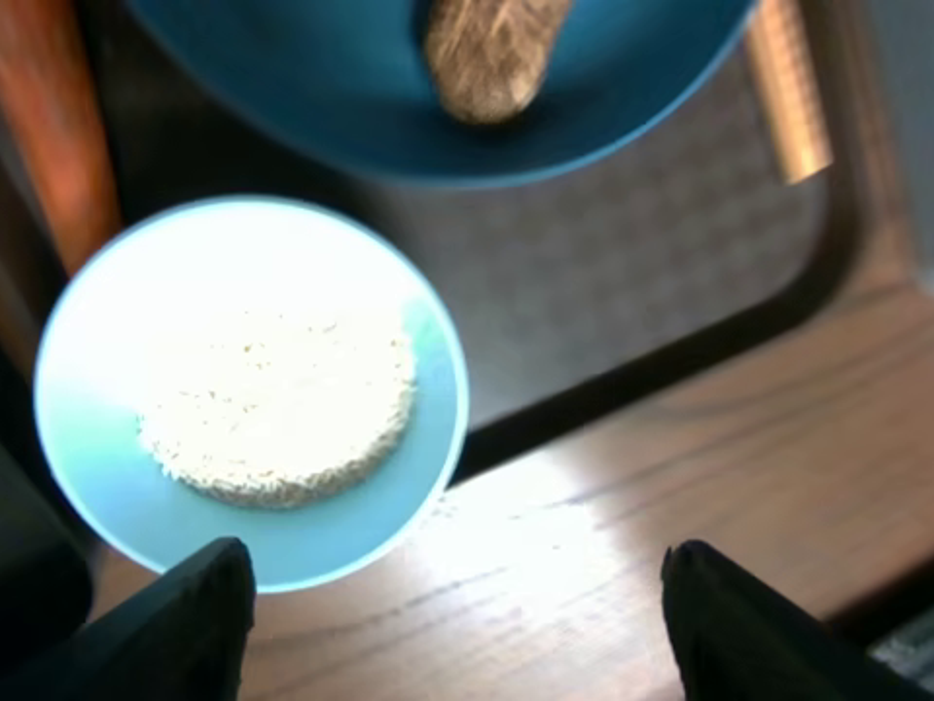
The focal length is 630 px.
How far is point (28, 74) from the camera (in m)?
0.171
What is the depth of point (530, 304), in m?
0.239
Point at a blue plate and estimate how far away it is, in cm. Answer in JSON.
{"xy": [401, 117], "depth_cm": 20.6}
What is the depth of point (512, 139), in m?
0.204
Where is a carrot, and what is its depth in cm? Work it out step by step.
Location: (32, 117)
Endpoints: (16, 137), (97, 104)
Size in pixels = √((97 − 16)² + (137 − 104)²) = 87 px
Real size ≈ 2.4 cm
Distance from the camera = focal length × real size ÷ size in pixels = 630 × 2.4 ÷ 87 = 17.4 cm
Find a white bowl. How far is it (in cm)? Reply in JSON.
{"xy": [257, 390], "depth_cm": 21.5}
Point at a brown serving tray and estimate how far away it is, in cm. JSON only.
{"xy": [654, 273], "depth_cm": 24.6}
